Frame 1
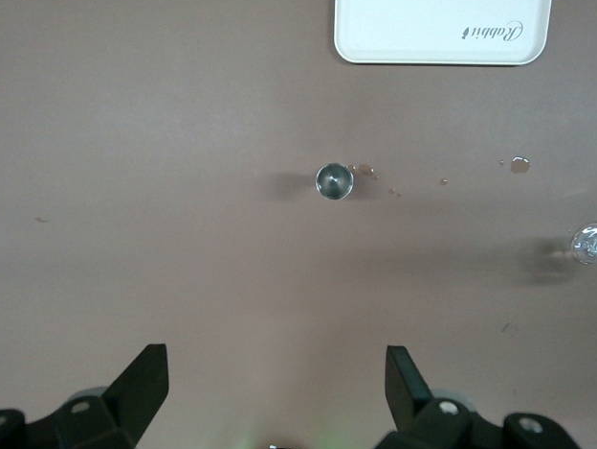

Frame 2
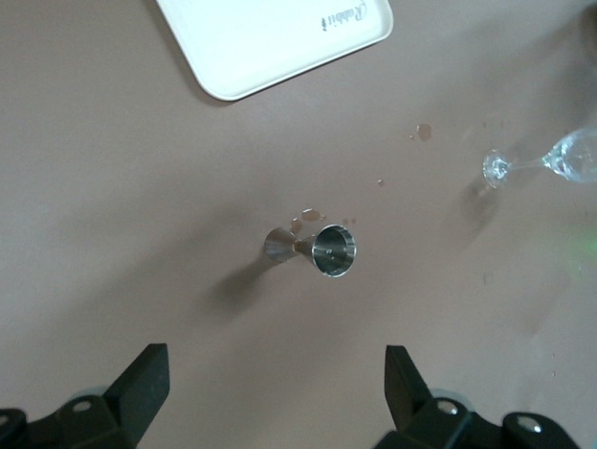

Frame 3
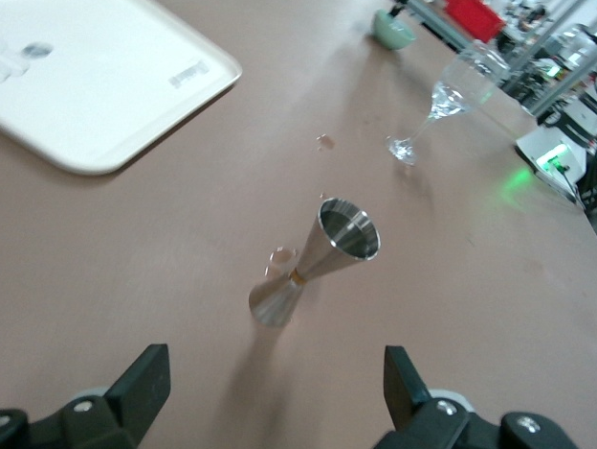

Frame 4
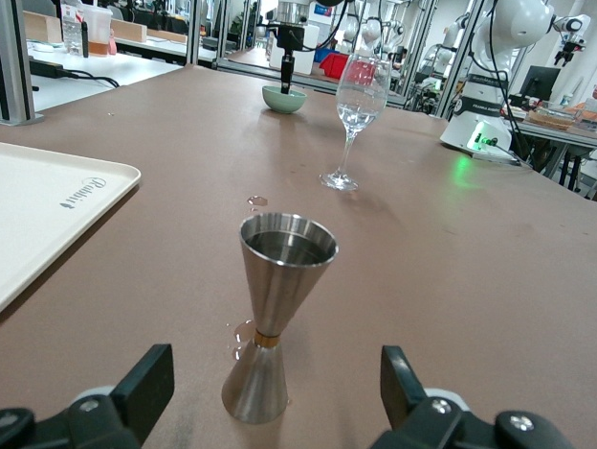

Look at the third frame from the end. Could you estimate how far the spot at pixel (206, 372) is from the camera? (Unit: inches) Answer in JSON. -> {"estimate_in": 15.4}
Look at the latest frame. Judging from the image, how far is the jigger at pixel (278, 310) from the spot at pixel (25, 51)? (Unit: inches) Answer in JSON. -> {"estimate_in": 24.0}
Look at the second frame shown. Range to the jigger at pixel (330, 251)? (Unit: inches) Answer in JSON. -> {"estimate_in": 14.0}
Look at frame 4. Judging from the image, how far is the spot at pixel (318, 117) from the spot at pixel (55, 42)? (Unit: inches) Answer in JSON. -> {"estimate_in": 48.0}
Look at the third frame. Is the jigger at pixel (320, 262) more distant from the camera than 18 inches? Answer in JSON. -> {"estimate": false}
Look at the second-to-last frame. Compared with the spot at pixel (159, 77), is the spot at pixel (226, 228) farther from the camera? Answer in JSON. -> {"estimate": false}
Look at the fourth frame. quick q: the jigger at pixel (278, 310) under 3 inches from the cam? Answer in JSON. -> {"estimate": false}
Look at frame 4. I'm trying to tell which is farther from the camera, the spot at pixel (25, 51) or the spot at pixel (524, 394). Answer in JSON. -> {"estimate": "spot at pixel (25, 51)"}
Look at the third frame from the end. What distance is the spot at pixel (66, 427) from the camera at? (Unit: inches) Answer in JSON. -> {"estimate_in": 3.8}
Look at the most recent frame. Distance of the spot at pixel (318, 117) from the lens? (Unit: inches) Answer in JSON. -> {"estimate_in": 44.2}
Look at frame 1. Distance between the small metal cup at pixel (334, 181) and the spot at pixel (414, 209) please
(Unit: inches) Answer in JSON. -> {"estimate_in": 7.2}
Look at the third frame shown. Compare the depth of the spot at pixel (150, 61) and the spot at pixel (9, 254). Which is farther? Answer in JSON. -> {"estimate": "spot at pixel (150, 61)"}
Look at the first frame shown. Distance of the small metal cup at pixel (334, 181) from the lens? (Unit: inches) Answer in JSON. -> {"estimate_in": 19.0}
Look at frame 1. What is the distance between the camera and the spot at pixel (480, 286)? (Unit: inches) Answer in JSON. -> {"estimate_in": 24.2}
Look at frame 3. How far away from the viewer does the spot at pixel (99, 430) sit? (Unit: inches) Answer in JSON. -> {"estimate_in": 3.6}
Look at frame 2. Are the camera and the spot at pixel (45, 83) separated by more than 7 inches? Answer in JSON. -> {"estimate": true}
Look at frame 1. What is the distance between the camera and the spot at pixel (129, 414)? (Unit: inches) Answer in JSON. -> {"estimate_in": 4.7}
